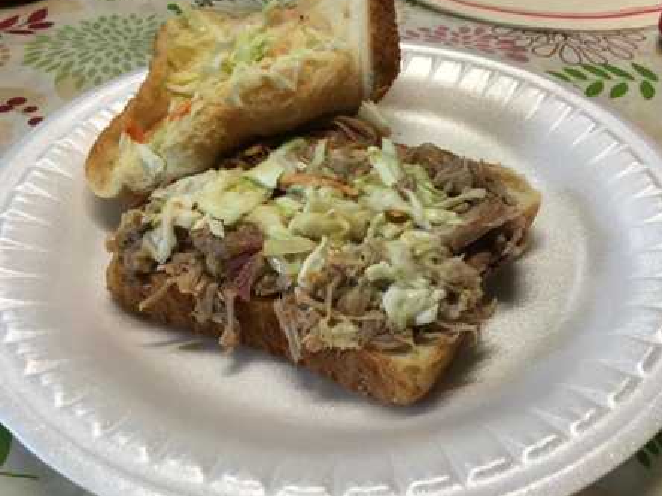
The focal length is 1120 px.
- Need depth of the open-faced sandwich @ (x=328, y=255) from the camera.
- Approximately 34.6 centimeters.
- I'd like to know the distance between the shredded pork @ (x=345, y=267) and the toasted bread slice @ (x=334, y=365).
- Approximately 3.2 centimeters.
- Tell me the distance from the camera to the shredded pork @ (x=345, y=267).
- Approximately 34.1 centimeters.
- Distance of the toasted bread slice @ (x=334, y=365) from the lens?
- Approximately 34.8 centimeters.
- Do you think pixel (x=635, y=361) or pixel (x=477, y=127) is closer to the camera?
- Pixel (x=635, y=361).
- Is pixel (x=322, y=85) or pixel (x=601, y=359) the nearer one?
- Pixel (x=601, y=359).
